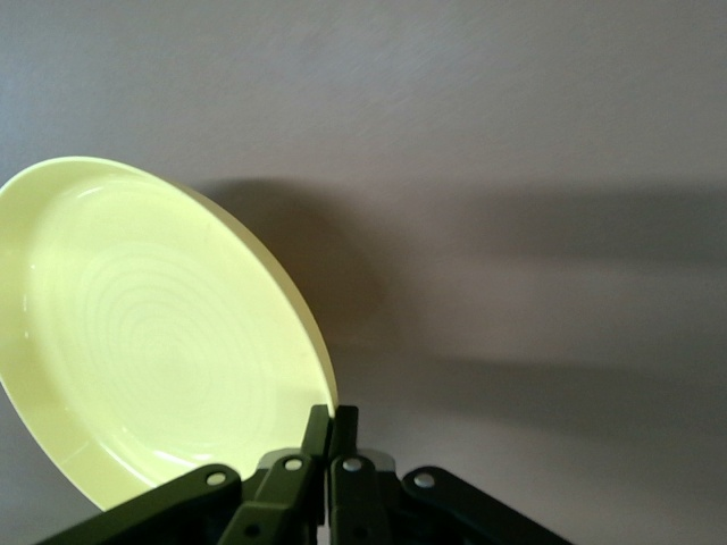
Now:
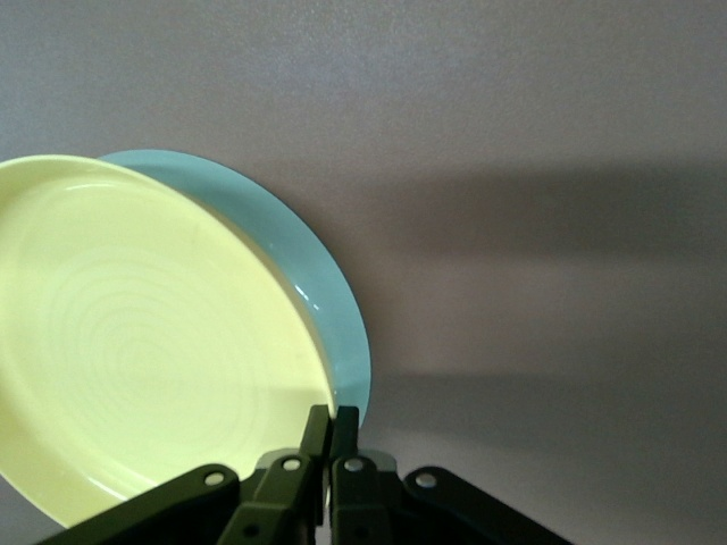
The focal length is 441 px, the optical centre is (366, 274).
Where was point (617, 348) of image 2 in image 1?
[479, 420]
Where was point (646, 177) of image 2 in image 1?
[492, 309]
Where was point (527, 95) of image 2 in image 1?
[413, 249]
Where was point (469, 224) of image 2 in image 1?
[378, 326]
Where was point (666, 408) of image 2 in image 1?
[515, 465]
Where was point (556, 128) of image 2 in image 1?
[432, 271]
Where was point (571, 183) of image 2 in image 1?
[444, 307]
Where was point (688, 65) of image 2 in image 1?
[513, 243]
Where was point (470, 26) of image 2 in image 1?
[376, 201]
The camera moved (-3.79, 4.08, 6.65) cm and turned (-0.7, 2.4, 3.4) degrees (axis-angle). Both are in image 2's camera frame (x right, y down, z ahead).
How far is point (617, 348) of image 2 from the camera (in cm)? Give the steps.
In image 1: (479, 420)
Lens distortion: small
With the camera's turn undone = (479, 420) rotated by (0.7, -2.4, -3.4) degrees = (467, 406)
Shift in x = 467 − 617 = -150 px
Pixels from centre = 467 − 366 = 101 px
Depth = (focal length × move right − pixels from centre × move ahead) ÷ shift = (441 × (-3.79) − 101 × 6.65) ÷ (-150) = (-1671.39 − 671.65) ÷ (-150) = -2343.04 ÷ (-150) = 15.6 cm
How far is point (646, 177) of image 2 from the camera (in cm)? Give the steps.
In image 1: (492, 309)
Lens distortion: small
With the camera's turn undone = (492, 309) rotated by (0.7, -2.4, -3.4) degrees = (474, 296)
Shift in x = 474 − 646 = -172 px
Pixels from centre = 474 − 366 = 108 px
Depth = (focal length × move right − pixels from centre × move ahead) ÷ shift = (441 × (-3.79) − 108 × 6.65) ÷ (-172) = (-1671.39 − 718.2) ÷ (-172) = -2389.59 ÷ (-172) = 13.9 cm
